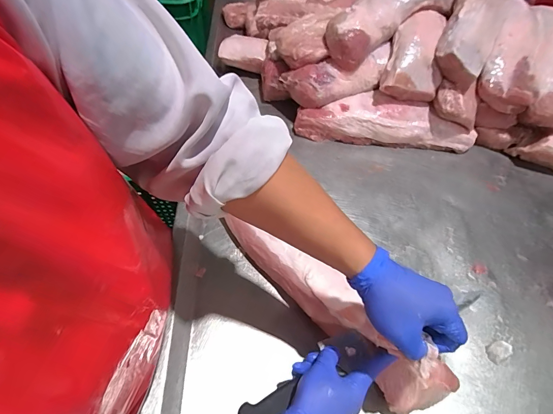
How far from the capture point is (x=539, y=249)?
0.66 metres

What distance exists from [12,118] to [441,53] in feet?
2.65

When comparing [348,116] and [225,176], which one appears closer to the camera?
[225,176]

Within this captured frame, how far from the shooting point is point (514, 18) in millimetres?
823

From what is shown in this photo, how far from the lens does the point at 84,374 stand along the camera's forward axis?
0.751 ft

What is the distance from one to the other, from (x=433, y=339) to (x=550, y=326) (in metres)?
0.35

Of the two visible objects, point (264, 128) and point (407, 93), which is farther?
point (407, 93)

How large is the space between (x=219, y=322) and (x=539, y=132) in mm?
868

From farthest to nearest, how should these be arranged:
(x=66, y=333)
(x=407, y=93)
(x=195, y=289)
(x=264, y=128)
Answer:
(x=407, y=93), (x=195, y=289), (x=264, y=128), (x=66, y=333)

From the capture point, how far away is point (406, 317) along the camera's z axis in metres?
0.33

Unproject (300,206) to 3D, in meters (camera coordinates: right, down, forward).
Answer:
(0.024, 0.000, 0.334)

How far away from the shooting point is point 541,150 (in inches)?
30.99

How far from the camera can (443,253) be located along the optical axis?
2.066 feet

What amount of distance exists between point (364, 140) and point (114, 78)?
66.2 centimetres

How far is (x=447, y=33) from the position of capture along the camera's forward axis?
777 millimetres

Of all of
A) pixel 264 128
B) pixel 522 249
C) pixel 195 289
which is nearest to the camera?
pixel 264 128

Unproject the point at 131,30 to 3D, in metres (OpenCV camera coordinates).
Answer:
(-0.111, -0.134, 0.248)

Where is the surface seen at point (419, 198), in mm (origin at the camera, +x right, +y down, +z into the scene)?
(309, -18, 717)

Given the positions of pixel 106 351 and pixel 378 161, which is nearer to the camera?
pixel 106 351

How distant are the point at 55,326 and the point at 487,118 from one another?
0.95m

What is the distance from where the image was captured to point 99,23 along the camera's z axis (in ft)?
0.74

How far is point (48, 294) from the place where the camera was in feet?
0.68

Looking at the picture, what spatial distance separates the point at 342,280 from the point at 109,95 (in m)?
0.38
